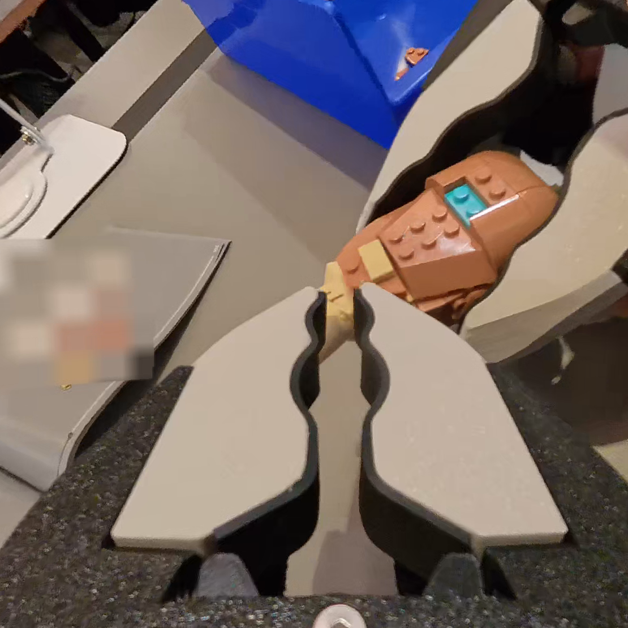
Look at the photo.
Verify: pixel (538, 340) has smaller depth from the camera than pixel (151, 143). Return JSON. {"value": true}
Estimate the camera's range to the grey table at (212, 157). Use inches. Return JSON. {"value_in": 14.5}
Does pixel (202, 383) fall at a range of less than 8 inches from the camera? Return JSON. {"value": true}
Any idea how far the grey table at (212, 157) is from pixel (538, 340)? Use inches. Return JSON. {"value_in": 12.2}
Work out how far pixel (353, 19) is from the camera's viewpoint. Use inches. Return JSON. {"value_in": 15.0}
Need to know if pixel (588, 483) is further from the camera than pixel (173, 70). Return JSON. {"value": false}
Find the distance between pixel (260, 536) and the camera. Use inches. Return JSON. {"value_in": 2.7}
